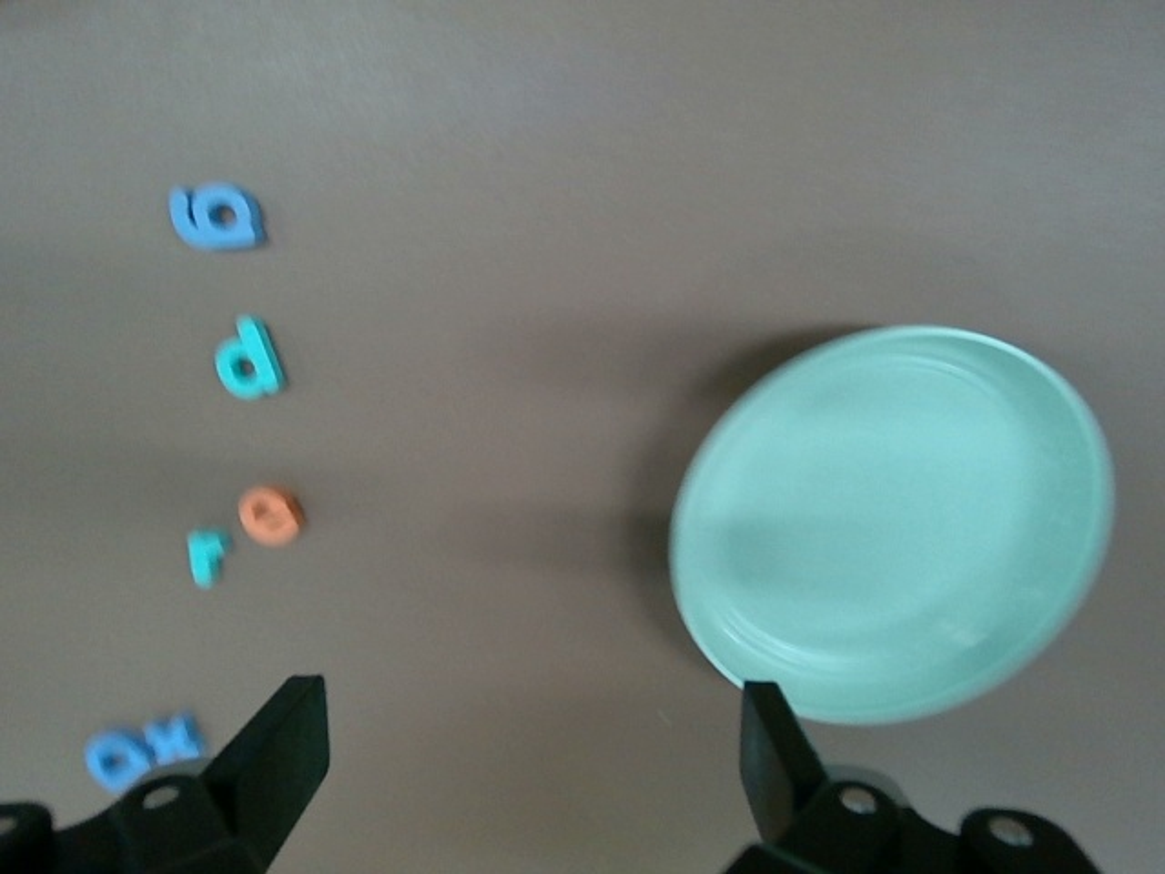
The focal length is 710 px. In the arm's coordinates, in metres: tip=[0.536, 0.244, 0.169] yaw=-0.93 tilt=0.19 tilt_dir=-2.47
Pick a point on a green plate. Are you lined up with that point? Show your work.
Green plate: at (892, 519)
Where the gripper would land: (557, 454)
Offset right in the picture ~ 0.160 m
Offset up in the picture ~ -0.035 m
Picture right, in the arm's axes = (cos(yaw), sin(yaw)) = (cos(-0.93), sin(-0.93)) = (0.598, -0.802)
Picture up, in the arm's axes = (-sin(yaw), cos(yaw)) = (0.802, 0.598)
Move = offset right * picture right + offset up * picture up = 0.160 * (0.598, -0.802) + (-0.035) * (0.802, 0.598) = (0.068, -0.149) m
New position = tip + move = (0.536, 0.244) + (0.068, -0.149) = (0.604, 0.095) m
Distance to move = sqrt(0.068**2 + (-0.149)**2) = 0.164 m
Lined up (within 0.02 m)? 0.164 >= 0.02, so no
